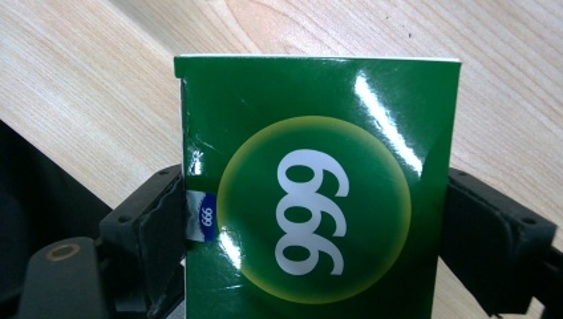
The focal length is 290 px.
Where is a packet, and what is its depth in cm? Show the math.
Pixel: (318, 133)
Endpoints: (186, 186), (445, 186)
Apparent span = 445 − 186 = 259 px
Physical span ≈ 7.2 cm
Distance from the camera = focal length × physical span ÷ apparent span = 290 × 7.2 ÷ 259 = 8.1 cm
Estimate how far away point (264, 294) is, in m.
0.09
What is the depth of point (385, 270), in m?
0.08
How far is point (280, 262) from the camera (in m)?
0.08
